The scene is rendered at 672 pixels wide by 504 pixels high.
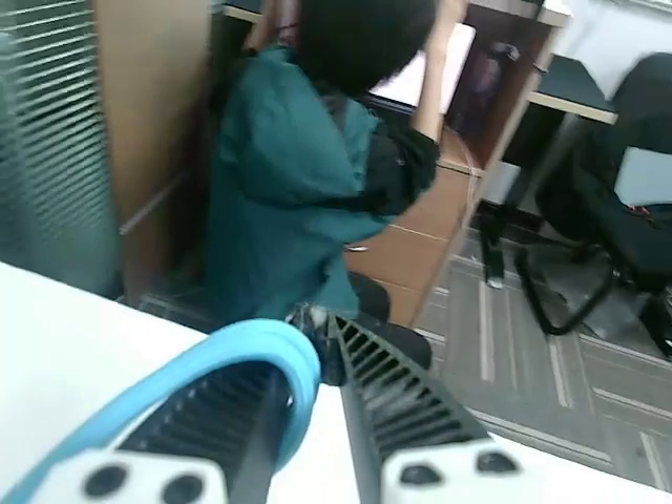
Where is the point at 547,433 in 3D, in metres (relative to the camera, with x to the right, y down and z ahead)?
(0.592, 0.529, 1.392)

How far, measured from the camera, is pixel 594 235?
1.69 metres

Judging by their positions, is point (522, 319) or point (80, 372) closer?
point (80, 372)

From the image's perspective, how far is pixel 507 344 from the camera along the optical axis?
5.409 feet

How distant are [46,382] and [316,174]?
0.47 metres

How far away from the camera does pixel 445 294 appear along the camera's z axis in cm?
178.4

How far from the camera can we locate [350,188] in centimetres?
74.7

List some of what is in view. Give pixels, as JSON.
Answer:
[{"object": "blue strap", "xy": [242, 352]}]

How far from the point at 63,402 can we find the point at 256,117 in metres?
0.49

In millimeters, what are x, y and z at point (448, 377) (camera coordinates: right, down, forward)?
(323, 391, 1479)

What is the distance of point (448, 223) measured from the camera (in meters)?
1.31

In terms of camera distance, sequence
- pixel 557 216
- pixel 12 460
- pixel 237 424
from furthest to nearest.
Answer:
pixel 557 216 > pixel 12 460 > pixel 237 424

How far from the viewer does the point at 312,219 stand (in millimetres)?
809

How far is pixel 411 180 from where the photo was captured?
0.82 metres

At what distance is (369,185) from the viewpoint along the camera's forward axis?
78.6 centimetres

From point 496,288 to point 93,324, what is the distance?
66.65 inches

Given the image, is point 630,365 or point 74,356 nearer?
point 74,356

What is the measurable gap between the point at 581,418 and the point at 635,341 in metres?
0.55
